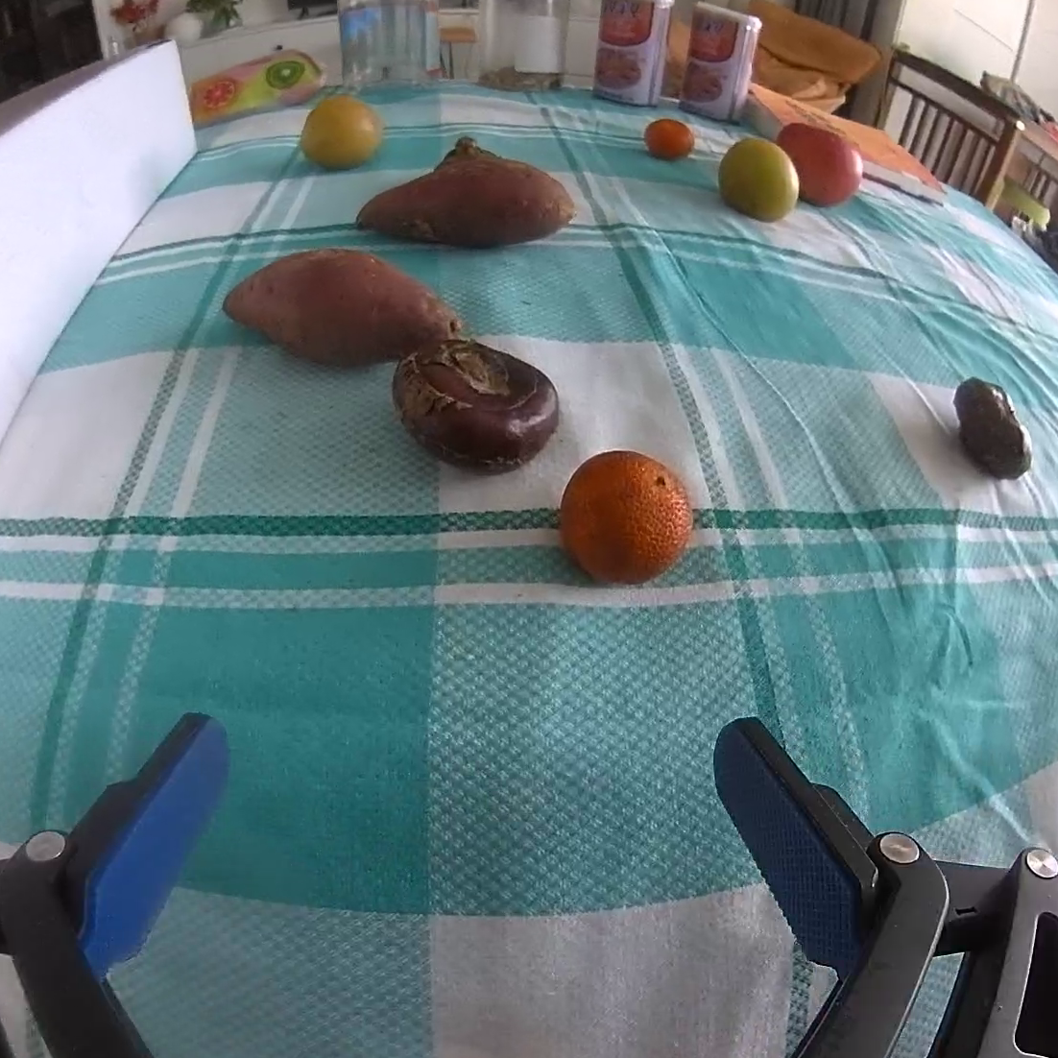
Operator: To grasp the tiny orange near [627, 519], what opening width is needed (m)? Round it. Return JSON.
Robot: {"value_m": 0.03}
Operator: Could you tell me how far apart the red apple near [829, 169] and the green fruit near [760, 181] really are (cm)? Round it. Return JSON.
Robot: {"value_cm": 9}
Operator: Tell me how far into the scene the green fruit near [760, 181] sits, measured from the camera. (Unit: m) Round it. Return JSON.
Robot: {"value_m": 0.26}
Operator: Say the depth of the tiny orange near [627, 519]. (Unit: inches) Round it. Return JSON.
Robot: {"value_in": 5}
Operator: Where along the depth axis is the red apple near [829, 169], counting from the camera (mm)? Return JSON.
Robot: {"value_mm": 278}
